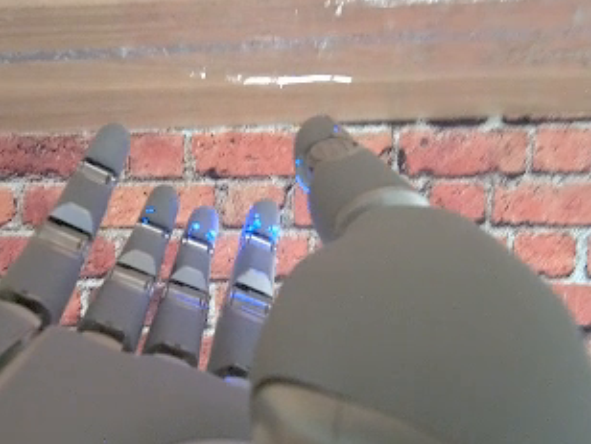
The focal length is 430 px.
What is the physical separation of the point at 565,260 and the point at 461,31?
40.2 cm

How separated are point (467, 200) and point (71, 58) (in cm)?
55.7

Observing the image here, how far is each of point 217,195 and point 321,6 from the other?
1.001 ft

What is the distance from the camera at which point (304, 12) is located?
37.4 cm

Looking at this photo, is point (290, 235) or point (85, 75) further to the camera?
point (290, 235)

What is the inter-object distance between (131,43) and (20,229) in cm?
35.1

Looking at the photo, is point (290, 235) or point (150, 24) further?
point (290, 235)

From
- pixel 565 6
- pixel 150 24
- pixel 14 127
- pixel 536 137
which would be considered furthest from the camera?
pixel 536 137

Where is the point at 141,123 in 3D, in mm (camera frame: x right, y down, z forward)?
(-221, -129, 585)

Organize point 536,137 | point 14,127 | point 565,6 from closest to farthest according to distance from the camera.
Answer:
point 565,6
point 14,127
point 536,137

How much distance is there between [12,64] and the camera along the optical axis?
395 millimetres

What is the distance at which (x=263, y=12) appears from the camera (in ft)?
1.188

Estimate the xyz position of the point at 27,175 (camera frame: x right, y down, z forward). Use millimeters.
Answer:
(-392, -64, 566)

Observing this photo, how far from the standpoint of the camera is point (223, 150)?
61.3 centimetres

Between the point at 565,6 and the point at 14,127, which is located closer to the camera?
the point at 565,6

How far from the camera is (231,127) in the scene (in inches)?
24.24

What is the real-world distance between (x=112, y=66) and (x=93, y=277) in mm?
293

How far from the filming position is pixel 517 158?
27.41 inches

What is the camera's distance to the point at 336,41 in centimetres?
45.3

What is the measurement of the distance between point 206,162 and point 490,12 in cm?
35.5

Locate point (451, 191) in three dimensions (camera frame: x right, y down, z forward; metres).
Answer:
(0.216, -0.038, 0.682)

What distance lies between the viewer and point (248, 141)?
619mm

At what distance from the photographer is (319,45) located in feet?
1.499
